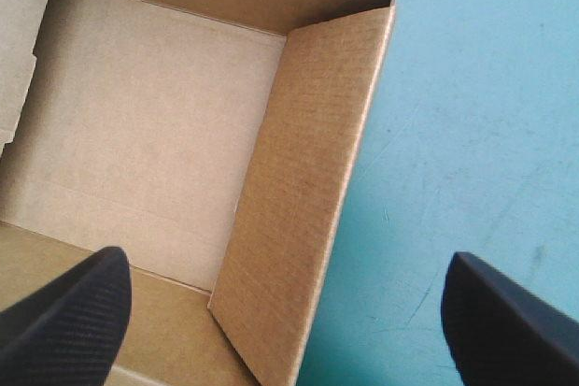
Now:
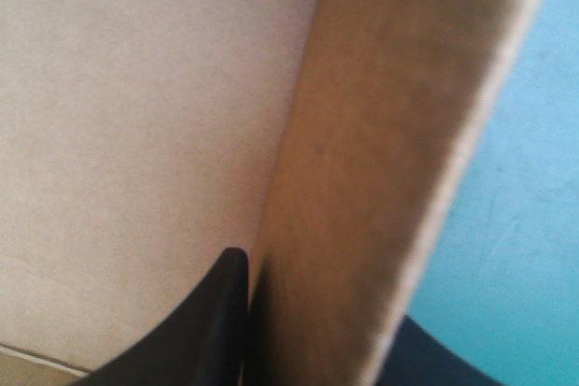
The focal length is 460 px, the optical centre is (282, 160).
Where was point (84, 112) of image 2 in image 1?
[219, 139]
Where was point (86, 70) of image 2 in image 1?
[222, 119]
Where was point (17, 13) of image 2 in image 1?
[193, 93]
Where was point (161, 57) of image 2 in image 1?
[259, 112]
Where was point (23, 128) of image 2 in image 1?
[187, 148]
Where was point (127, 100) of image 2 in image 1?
[241, 133]
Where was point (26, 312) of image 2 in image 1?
[172, 253]
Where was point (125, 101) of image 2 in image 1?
[240, 133]
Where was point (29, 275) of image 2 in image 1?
[177, 229]
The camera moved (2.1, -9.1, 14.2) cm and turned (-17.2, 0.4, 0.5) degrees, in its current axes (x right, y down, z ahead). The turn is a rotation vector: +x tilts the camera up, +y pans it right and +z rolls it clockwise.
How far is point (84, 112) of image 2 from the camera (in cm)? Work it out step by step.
Match in image 1: (219, 139)
Lens distortion: small
Corrected for the turn = (219, 139) rotated by (17.2, -0.4, -0.5) degrees = (211, -5)
Shift in x = 211 - 84 = 127 px
Pixels from centre = 211 - 282 = -71 px
Depth = (focal length · move right - pixels from centre · move ahead) / shift = (460 · 2.1 - (-71) · 14.2) / 127 = (966 - (-1008.2)) / 127 = 1974.2 / 127 = 15.5 cm
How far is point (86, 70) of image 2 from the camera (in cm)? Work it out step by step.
Match in image 1: (222, 119)
Lens distortion: small
Corrected for the turn = (222, 119) rotated by (17.2, -0.4, -0.5) degrees = (213, -28)
Shift in x = 213 - 86 = 127 px
Pixels from centre = 213 - 282 = -69 px
Depth = (focal length · move right - pixels from centre · move ahead) / shift = (460 · 2.1 - (-69) · 14.2) / 127 = (966 - (-979.8)) / 127 = 1945.8 / 127 = 15.3 cm
